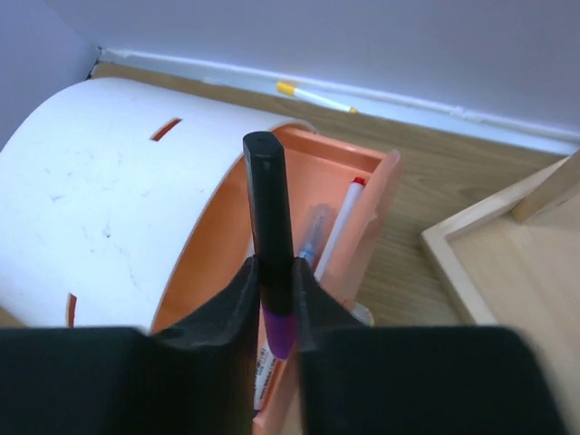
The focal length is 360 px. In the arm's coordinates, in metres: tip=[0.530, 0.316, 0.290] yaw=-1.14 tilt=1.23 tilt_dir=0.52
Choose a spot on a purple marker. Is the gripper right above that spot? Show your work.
Purple marker: at (263, 149)
Going straight down, the gripper lands at: (277, 266)
Gap right in the image ≈ 0.009 m (measured parallel to the ground, though from here the point appears left of the landing spot)
Gap up in the image ≈ 0.031 m
Image right, in the arm's axes = (cos(yaw), sin(yaw)) = (cos(-1.14), sin(-1.14)) = (0.418, -0.909)
Image up, in the arm's axes = (-sin(yaw), cos(yaw)) = (0.909, 0.418)
Move = gap right * image right + gap up * image up = 0.009 * (0.418, -0.909) + 0.031 * (0.909, 0.418) = (0.032, 0.005) m
Target = tip + move = (0.530, 0.316) + (0.032, 0.005) = (0.562, 0.321) m
Distance to move = sqrt(0.032^2 + 0.005^2) = 0.032 m
Lined up (within 0.02 m)? 0.032 >= 0.02, so no
